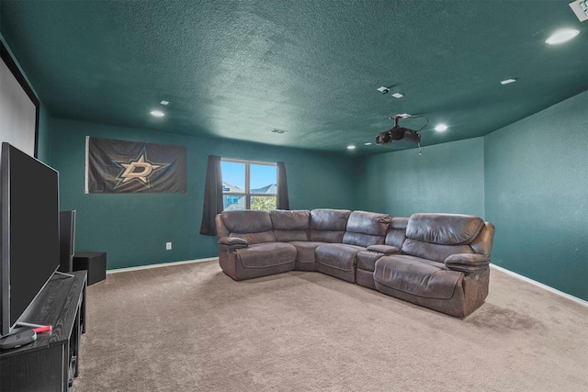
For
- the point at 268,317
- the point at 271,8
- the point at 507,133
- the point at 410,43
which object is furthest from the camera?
the point at 507,133

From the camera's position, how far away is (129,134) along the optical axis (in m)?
4.51

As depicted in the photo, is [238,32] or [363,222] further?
[363,222]

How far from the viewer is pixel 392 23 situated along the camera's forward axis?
1841 mm

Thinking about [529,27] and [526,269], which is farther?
[526,269]

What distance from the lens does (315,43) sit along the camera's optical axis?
6.84 ft

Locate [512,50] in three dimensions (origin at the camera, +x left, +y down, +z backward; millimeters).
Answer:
(-1747, -1162, -2178)

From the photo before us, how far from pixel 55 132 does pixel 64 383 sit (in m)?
4.20

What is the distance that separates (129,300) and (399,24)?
3.68 m

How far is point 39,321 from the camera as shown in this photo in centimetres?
130

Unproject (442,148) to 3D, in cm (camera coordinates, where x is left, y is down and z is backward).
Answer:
(-311, -100, -570)

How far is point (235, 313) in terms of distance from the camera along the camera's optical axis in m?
2.73

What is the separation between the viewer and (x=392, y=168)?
6750 mm

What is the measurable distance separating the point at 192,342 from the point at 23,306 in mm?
1231

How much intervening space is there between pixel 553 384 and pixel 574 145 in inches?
112

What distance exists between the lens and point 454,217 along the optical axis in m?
3.35

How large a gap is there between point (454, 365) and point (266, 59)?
2725 millimetres

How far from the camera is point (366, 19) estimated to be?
5.91ft

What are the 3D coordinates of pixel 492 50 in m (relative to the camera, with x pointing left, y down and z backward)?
(-1.59, -1.16, -2.18)

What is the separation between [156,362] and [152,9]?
234 centimetres

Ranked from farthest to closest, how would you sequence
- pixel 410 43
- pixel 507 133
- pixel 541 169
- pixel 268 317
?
pixel 507 133, pixel 541 169, pixel 268 317, pixel 410 43

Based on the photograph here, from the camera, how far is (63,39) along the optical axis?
2.01 metres

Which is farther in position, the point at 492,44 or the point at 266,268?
the point at 266,268
